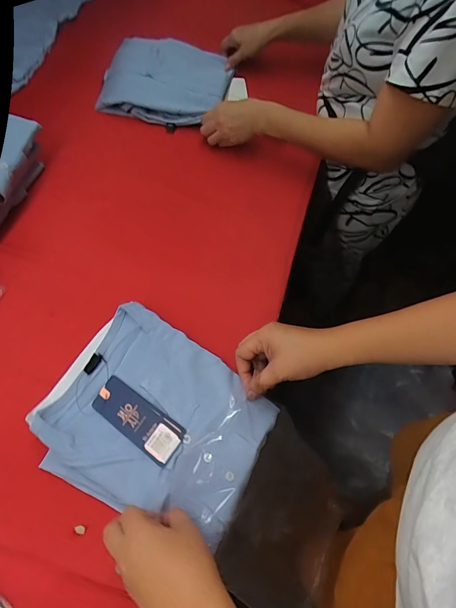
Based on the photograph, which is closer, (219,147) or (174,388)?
(174,388)

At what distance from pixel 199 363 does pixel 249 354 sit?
0.072 m

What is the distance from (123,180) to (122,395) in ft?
1.338

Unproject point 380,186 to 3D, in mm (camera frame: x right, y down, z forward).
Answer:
(299, -230, 699)

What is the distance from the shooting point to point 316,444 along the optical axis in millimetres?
1043

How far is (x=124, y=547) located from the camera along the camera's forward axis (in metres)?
0.345

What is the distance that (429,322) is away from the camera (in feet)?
1.243

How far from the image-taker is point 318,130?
60.7cm

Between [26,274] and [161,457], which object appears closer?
[161,457]

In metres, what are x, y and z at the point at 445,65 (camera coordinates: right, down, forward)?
(0.262, -0.287, 0.430)

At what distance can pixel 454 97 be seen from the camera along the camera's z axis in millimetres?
466

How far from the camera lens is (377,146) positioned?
58.3 centimetres

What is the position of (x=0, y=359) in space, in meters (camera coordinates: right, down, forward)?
(-0.319, 0.078, 0.501)

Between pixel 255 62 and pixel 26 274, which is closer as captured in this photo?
pixel 26 274

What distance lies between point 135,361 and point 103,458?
0.121m

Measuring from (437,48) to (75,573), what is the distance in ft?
2.384

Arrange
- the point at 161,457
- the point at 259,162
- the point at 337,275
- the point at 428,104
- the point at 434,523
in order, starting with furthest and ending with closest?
1. the point at 337,275
2. the point at 259,162
3. the point at 428,104
4. the point at 161,457
5. the point at 434,523

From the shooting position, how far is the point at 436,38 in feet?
1.366

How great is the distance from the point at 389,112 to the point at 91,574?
690 mm

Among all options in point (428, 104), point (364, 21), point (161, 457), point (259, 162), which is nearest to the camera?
point (161, 457)

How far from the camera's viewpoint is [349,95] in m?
0.620

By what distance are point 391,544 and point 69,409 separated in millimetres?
469

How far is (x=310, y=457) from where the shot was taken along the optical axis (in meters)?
0.528
